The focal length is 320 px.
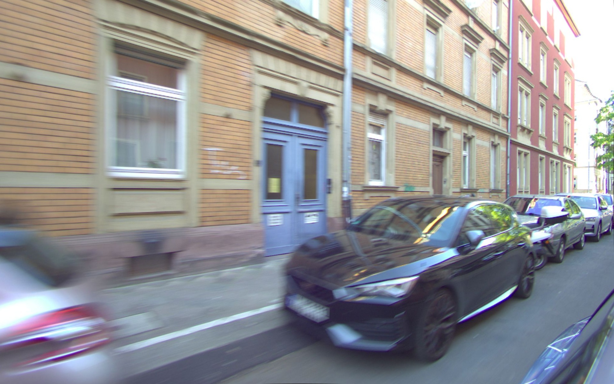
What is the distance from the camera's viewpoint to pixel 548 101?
20624 millimetres

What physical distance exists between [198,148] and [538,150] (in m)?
21.1

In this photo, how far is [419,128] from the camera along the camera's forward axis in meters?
10.2

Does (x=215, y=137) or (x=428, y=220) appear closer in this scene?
(x=428, y=220)

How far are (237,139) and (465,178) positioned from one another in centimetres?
1104

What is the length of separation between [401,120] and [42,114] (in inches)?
329

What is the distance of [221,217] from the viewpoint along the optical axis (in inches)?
226

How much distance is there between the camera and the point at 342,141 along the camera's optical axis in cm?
776

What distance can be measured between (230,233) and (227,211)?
1.29 ft

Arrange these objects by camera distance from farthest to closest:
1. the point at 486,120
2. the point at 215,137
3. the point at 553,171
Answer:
the point at 553,171 → the point at 486,120 → the point at 215,137

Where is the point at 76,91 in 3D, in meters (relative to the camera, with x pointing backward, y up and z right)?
(-4.34, 1.27, -3.09)

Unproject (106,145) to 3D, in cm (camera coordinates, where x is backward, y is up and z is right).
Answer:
(-458, 60, -283)

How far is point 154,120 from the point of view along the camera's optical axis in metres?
5.49

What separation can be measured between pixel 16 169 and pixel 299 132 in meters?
4.87

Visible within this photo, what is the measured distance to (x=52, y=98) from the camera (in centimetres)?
414

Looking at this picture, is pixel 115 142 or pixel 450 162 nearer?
pixel 115 142

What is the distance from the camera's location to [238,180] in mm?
5925

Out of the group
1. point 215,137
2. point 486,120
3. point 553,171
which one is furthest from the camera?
point 553,171

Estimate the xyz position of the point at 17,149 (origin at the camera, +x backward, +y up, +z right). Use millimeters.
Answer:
(-3909, 458, -3519)

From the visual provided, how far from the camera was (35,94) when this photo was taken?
4038 mm

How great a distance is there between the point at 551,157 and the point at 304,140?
850 inches

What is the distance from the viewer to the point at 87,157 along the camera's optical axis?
442cm
